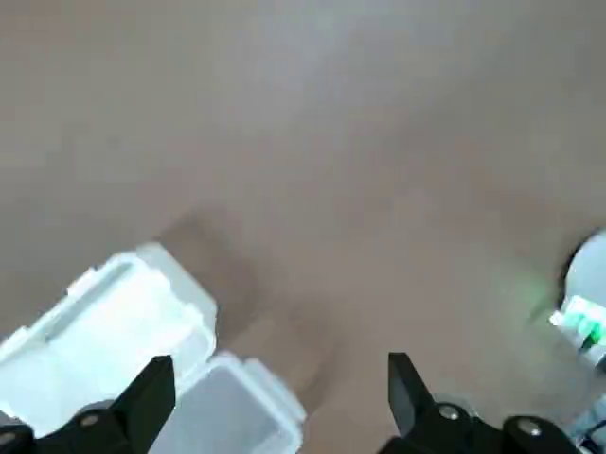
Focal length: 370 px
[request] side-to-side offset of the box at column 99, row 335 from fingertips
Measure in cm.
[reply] Best guess: 26.7 cm left.
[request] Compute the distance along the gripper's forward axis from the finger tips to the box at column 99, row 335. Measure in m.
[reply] 0.319 m ahead.
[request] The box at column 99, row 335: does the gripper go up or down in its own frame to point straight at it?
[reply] Shift down.
